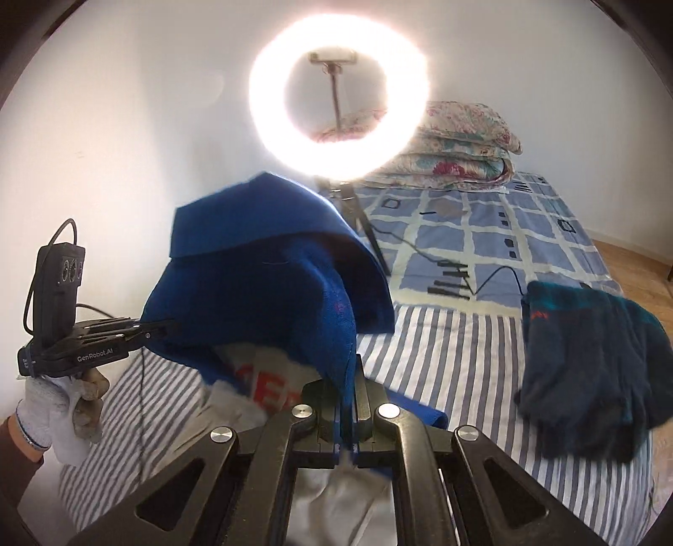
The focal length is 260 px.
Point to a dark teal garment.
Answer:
(589, 370)

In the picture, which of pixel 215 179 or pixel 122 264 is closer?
pixel 122 264

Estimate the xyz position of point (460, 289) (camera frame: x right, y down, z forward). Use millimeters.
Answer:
(226, 2, 430)

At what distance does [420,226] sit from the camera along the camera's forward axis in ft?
2.06

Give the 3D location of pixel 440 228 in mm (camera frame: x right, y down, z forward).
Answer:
(265, -151, 605)

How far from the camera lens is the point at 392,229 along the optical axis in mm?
637

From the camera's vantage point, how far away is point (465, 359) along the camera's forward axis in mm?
316

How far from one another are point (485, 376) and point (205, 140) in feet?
2.85

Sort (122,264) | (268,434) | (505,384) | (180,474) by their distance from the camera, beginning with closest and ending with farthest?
(180,474), (268,434), (505,384), (122,264)

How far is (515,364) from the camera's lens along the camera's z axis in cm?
28.3

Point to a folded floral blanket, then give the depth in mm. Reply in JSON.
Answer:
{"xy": [458, 147], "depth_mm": 705}

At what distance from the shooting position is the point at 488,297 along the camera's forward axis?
1.307 ft

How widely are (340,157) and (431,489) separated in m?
0.41

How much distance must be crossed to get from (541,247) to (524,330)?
1.005 feet

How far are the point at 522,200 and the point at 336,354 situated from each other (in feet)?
2.98

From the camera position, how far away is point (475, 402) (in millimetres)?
265

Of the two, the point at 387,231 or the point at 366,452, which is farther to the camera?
the point at 387,231

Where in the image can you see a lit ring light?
(336,105)

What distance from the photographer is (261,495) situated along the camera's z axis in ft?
0.14

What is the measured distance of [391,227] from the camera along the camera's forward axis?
65.1 cm
